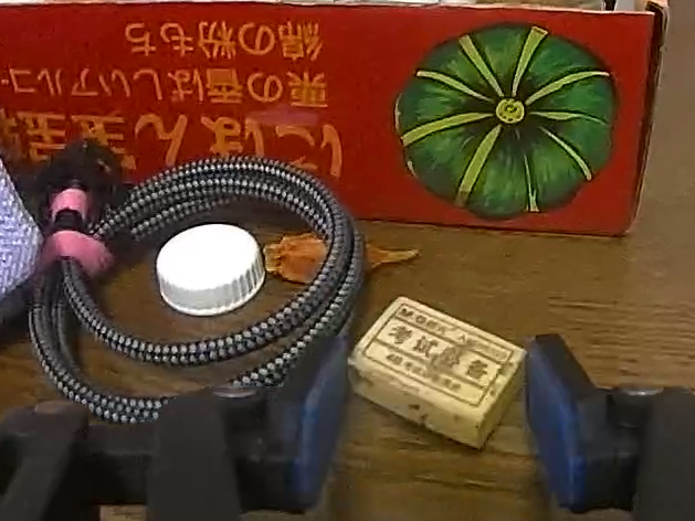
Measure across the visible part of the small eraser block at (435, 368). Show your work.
Real size ≈ 2.3 cm
Opposite edges: (413, 423), (457, 319)
Apparent size = √((457 - 413)² + (423 - 319)²) = 113 px
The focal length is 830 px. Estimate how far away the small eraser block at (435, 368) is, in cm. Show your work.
Depth = focal length · real size / apparent size = 830 · 2.3 / 113 = 16.9 cm
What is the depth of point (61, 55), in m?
0.228
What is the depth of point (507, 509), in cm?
15.9
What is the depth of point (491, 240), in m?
0.238
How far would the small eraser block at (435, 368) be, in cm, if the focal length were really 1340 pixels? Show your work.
Depth = focal length · real size / apparent size = 1340 · 2.3 / 113 = 27.3 cm
